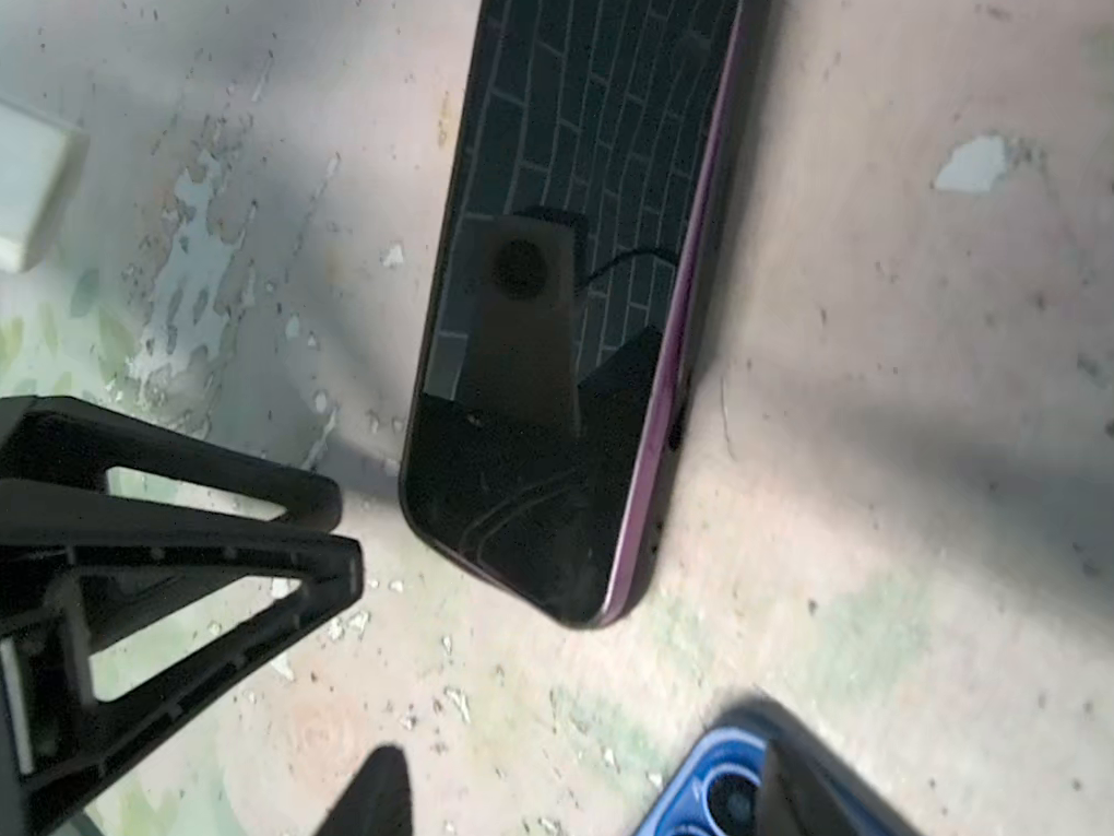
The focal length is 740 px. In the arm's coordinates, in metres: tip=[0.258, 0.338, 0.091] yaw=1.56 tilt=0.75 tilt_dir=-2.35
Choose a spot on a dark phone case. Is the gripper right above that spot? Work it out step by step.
Dark phone case: pixel (636, 549)
Going straight down, the gripper lands at: (760, 617)
Offset right in the image ≈ -0.023 m
Offset up in the image ≈ 0.013 m
Image right, in the arm's axes = (cos(yaw), sin(yaw)) = (cos(1.56), sin(1.56)) = (0.011, 1.000)
Image up, in the arm's axes = (-sin(yaw), cos(yaw)) = (-1.000, 0.011)
Move = offset right · image right + offset up · image up = -0.023 · (0.011, 1.000) + 0.013 · (-1.000, 0.011) = (-0.013, -0.023) m
New position = tip + move = (0.258, 0.338) + (-0.013, -0.023) = (0.245, 0.315) m
Distance to move = √((-0.013)² + (-0.023)²) = 0.026 m
Lined up (within 0.02 m)? 0.026 ≥ 0.02, so no
